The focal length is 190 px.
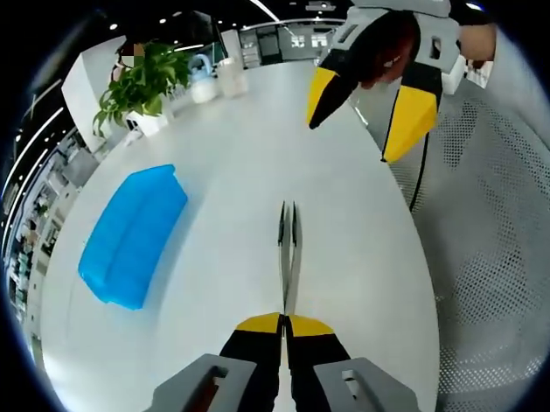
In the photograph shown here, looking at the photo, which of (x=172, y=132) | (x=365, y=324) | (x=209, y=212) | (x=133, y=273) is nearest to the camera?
(x=365, y=324)

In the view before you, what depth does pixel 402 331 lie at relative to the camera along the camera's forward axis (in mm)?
91

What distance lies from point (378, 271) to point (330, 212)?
0.238 ft

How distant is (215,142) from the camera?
1.066 feet

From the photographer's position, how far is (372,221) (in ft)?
0.524

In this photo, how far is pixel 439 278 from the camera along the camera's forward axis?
0.111 metres

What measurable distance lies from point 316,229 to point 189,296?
137 millimetres

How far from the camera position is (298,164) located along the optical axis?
23.2 centimetres

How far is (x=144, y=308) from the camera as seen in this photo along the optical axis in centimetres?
14.0

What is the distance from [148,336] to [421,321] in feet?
0.834

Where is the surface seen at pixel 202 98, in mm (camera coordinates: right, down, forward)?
(-283, -421, 589)

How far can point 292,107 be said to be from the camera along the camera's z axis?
0.374 m

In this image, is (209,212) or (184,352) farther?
(209,212)

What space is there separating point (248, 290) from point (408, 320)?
136 mm

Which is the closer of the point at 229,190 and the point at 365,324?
the point at 365,324

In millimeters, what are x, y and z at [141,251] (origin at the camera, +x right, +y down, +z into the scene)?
(-140, 43, 150)

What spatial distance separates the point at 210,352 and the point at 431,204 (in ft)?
0.902

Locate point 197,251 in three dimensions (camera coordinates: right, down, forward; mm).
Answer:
(-81, 45, 175)

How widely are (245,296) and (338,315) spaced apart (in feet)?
0.251

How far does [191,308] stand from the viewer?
0.137 metres

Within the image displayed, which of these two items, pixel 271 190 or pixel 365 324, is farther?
pixel 271 190

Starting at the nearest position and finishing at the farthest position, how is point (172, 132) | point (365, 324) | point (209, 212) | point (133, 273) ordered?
point (365, 324)
point (133, 273)
point (209, 212)
point (172, 132)

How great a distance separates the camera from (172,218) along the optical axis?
0.653 ft
